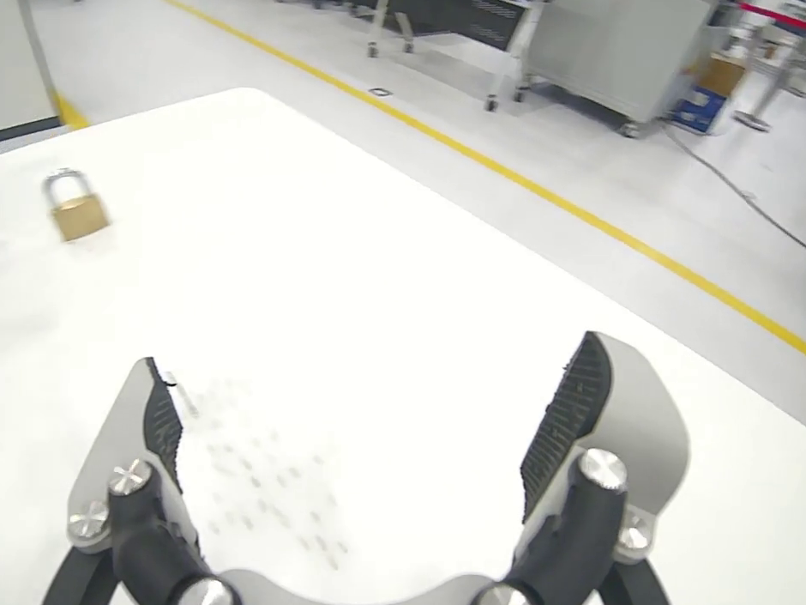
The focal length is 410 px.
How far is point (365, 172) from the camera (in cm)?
49.5
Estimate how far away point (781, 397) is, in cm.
129.9
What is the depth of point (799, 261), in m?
1.832
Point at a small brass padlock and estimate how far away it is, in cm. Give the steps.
Location: (81, 214)
Edges: (51, 214), (93, 193)
Span in the image = √((93 − 51)² + (214 − 193)²) = 47 px
True span ≈ 4.2 cm
Depth = focal length × true span / span in the image = 410 × 4.2 / 47 = 36.6 cm
